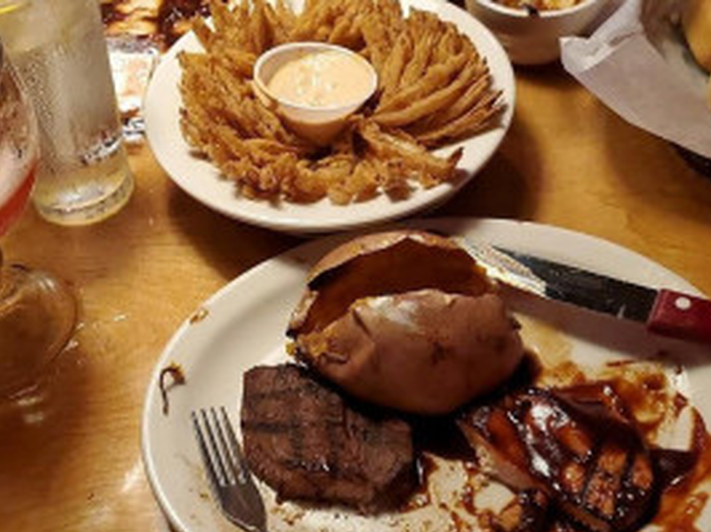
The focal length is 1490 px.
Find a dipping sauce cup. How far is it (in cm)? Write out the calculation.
Position in the image: (314, 86)
Opposite edges: (255, 76), (375, 92)
Span in pixels = sqrt((375 - 255)^2 + (92 - 76)^2) = 121 px
Actual span: about 7.6 cm
Depth = focal length * actual span / span in pixels = 1490 * 7.6 / 121 = 93.6 cm
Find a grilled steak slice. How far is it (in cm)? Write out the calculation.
Position in the image: (324, 442)
Opposite edges: (244, 399), (412, 490)
Span in pixels = sqrt((412 - 244)^2 + (490 - 399)^2) = 191 px
Actual span: about 9.9 cm
Depth = focal length * actual span / span in pixels = 1490 * 9.9 / 191 = 77.2 cm
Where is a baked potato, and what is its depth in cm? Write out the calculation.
Position in the image: (404, 324)
Opposite edges: (303, 298), (525, 354)
Span in pixels = sqrt((525 - 303)^2 + (354 - 298)^2) = 229 px
Actual span: about 12.0 cm
Depth = focal length * actual span / span in pixels = 1490 * 12.0 / 229 = 78.1 cm
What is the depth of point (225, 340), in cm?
83.9
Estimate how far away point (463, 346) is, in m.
0.78
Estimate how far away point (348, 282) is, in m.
0.82
